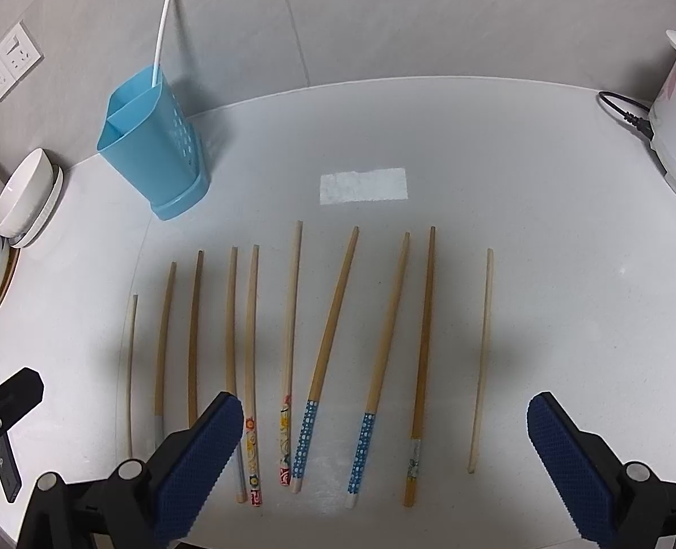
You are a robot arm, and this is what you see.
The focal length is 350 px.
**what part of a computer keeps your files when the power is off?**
the storage drive

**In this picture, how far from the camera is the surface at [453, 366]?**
I'd estimate 264mm.

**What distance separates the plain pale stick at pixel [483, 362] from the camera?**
Maybe 260mm.

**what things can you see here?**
chopsticks, blue holder, white dishes, wall socket, black cord, gripper fingers

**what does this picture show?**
it shows several wooden chopsticks laid side by side on a white surface, with a blue plastic holder behind them and a gripper in front.

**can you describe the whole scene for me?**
a row of wooden chopsticks is spread out on a white surface, some plain and some with patterned ends. a blue plastic holder stands at the back left, with white dishes at the left edge and part of a white object with a black cord at the right. two dark gripper fingers reach in from the bottom corners.

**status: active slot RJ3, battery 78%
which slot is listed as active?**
RJ3

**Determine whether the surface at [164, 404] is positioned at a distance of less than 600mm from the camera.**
yes

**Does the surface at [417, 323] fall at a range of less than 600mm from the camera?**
yes

